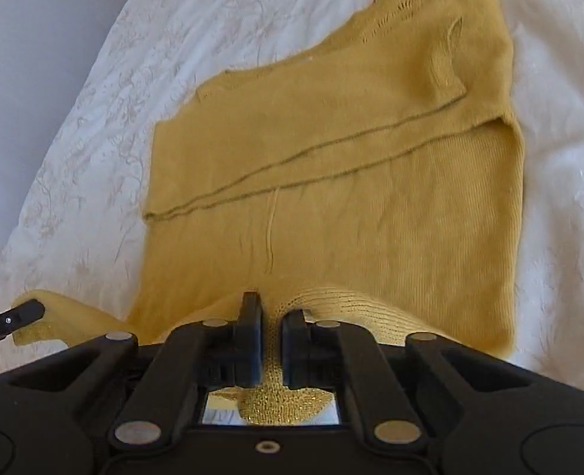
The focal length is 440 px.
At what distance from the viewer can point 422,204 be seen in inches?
11.05

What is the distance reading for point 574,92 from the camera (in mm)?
230

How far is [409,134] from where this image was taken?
306 mm

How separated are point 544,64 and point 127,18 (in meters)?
0.980

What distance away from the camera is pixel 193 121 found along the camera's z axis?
20.73 inches

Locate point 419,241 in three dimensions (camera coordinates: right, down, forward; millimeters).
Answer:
(81, 3, 273)

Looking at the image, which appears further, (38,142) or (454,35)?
(38,142)

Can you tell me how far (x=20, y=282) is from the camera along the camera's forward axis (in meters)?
0.683

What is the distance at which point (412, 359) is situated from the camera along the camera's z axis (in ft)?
0.292

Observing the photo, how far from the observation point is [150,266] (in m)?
0.478

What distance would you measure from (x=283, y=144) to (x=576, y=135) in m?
0.254

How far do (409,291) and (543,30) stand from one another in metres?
0.213

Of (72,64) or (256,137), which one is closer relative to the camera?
(256,137)

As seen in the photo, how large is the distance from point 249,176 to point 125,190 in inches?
10.31

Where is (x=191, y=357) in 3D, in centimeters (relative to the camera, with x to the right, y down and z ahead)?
(-2.0, 2.4, 8.4)

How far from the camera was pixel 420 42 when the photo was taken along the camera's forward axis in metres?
0.326

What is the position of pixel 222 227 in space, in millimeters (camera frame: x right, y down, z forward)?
(-67, -9, 416)

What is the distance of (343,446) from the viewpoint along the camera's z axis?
0.058 metres

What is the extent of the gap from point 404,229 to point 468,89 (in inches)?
4.39

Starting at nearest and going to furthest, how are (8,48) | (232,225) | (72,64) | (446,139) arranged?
(446,139), (232,225), (8,48), (72,64)

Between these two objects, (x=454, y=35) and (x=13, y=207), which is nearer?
(x=454, y=35)

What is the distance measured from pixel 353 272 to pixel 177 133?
1.138 ft

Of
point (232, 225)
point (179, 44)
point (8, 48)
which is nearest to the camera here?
point (232, 225)
